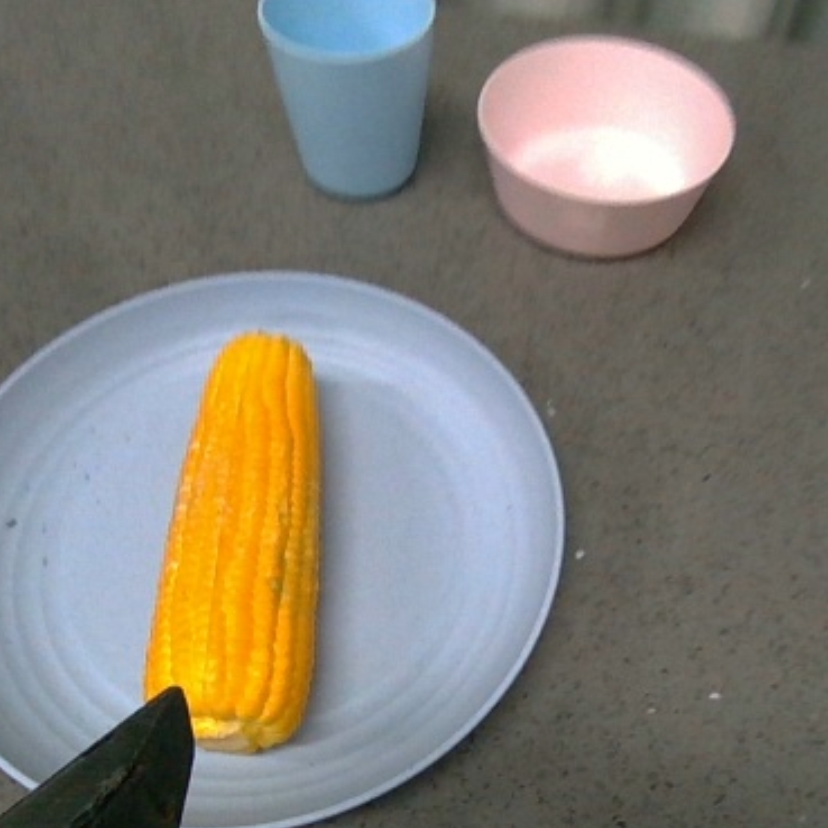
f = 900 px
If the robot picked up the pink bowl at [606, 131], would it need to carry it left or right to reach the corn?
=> left
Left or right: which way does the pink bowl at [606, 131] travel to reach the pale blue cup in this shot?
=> left
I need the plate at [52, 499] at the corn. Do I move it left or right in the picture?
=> right
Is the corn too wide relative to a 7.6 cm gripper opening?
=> no
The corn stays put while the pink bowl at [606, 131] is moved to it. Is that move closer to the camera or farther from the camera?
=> closer
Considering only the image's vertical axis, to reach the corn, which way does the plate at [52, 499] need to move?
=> down
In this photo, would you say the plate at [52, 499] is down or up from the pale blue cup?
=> down
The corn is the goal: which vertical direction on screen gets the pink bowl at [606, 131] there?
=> down
